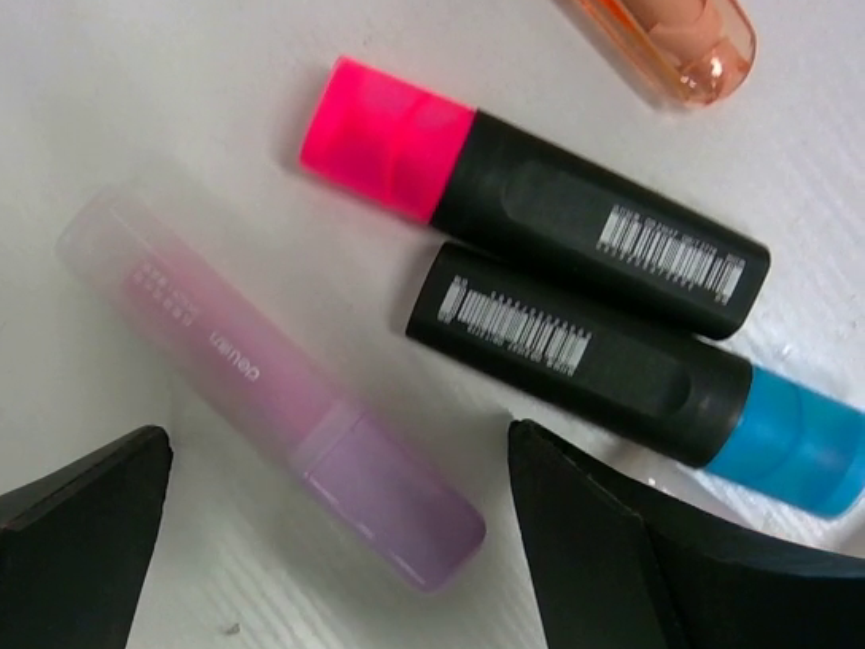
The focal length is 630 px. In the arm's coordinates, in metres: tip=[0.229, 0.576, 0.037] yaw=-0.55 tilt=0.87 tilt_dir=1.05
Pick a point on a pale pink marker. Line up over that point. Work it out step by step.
Pale pink marker: pixel (269, 392)
Where the gripper would land: (337, 437)
Error right in the picture ≈ -0.016 m
Error up in the picture ≈ 0.010 m
Picture right, in the arm's axes = (cos(yaw), sin(yaw)) = (cos(-0.55), sin(-0.55)) = (0.853, -0.523)
Picture up, in the arm's axes = (-sin(yaw), cos(yaw)) = (0.523, 0.853)
Move = error right · picture right + error up · picture up = -0.016 · (0.853, -0.523) + 0.010 · (0.523, 0.853) = (-0.008, 0.017) m
Target = tip + move = (0.229, 0.576) + (-0.008, 0.017) = (0.221, 0.593) m
Distance to move = √((-0.008)² + 0.017²) = 0.019 m
Already lined up (within 0.02 m)? 0.019 < 0.02, so yes
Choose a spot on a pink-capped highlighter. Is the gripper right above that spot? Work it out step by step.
Pink-capped highlighter: pixel (530, 201)
Where the gripper would land: (337, 437)
Error right in the picture ≈ 0.042 m
Error up in the picture ≈ 0.050 m
Picture right, in the arm's axes = (cos(yaw), sin(yaw)) = (cos(-0.55), sin(-0.55)) = (0.853, -0.523)
Picture up, in the arm's axes = (-sin(yaw), cos(yaw)) = (0.523, 0.853)
Move = error right · picture right + error up · picture up = 0.042 · (0.853, -0.523) + 0.050 · (0.523, 0.853) = (0.062, 0.021) m
Target = tip + move = (0.229, 0.576) + (0.062, 0.021) = (0.291, 0.597) m
Distance to move = √(0.062² + 0.021²) = 0.065 m
Lined up (within 0.02 m)? 0.065 ≥ 0.02, so no
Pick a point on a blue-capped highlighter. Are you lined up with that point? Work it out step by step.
Blue-capped highlighter: pixel (644, 384)
Where the gripper would land: (337, 437)
Error right in the picture ≈ 0.066 m
Error up in the picture ≈ 0.012 m
Picture right, in the arm's axes = (cos(yaw), sin(yaw)) = (cos(-0.55), sin(-0.55)) = (0.853, -0.523)
Picture up, in the arm's axes = (-sin(yaw), cos(yaw)) = (0.523, 0.853)
Move = error right · picture right + error up · picture up = 0.066 · (0.853, -0.523) + 0.012 · (0.523, 0.853) = (0.063, -0.024) m
Target = tip + move = (0.229, 0.576) + (0.063, -0.024) = (0.292, 0.552) m
Distance to move = √(0.063² + (-0.024)²) = 0.067 m
Lined up (within 0.02 m)? 0.067 ≥ 0.02, so no
